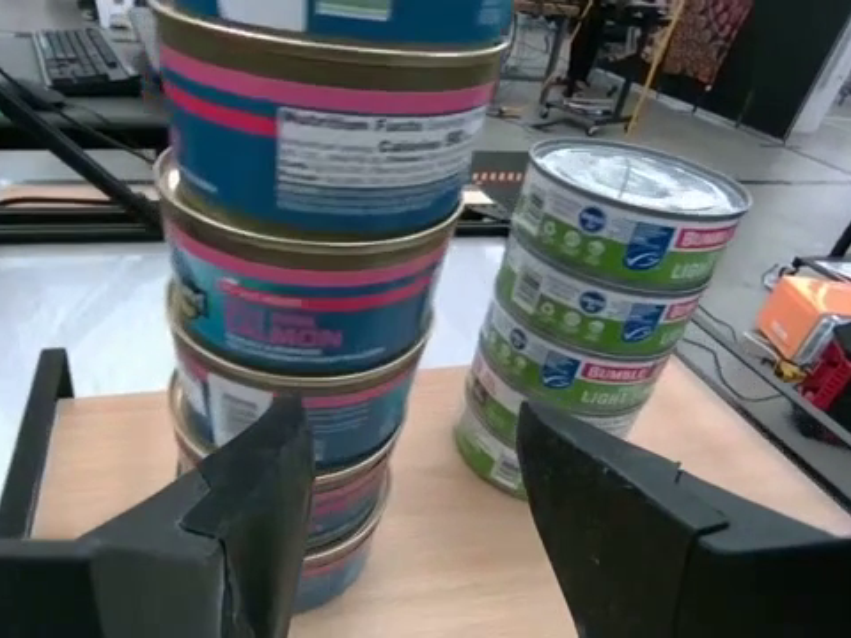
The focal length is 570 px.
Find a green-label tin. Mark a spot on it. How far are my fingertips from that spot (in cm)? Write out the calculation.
Where the fingertips would meet: pixel (421, 419), depth ≈ 10.9 cm
Green-label tin: pixel (612, 319), depth ≈ 22.0 cm
Ahead = object depth - fingertip depth = 22.0 - 10.9 = 11.1 cm
Right of the fingertips ≈ 8.5 cm
Down from the fingertips ≈ -2.0 cm
Straight-line distance = √(ahead² + right² + down²) = √(11.1² + 8.5² + (-2.0)²) = 14.1 cm
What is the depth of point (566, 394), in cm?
24.4
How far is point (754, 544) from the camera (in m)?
0.054
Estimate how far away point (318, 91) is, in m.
0.110
